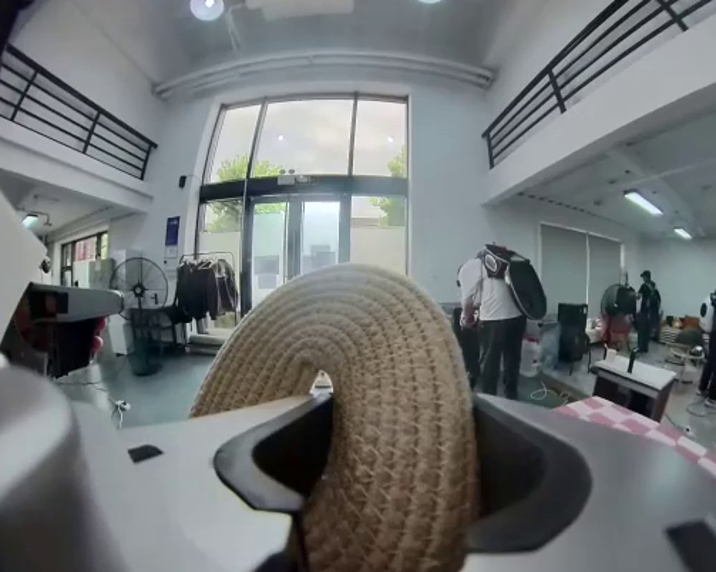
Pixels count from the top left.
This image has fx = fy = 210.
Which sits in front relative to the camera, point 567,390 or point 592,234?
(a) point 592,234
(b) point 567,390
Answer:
(b)
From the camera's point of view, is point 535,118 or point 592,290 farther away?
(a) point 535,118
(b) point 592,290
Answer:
(b)
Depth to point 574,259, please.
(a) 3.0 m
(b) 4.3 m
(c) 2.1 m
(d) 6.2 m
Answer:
(a)
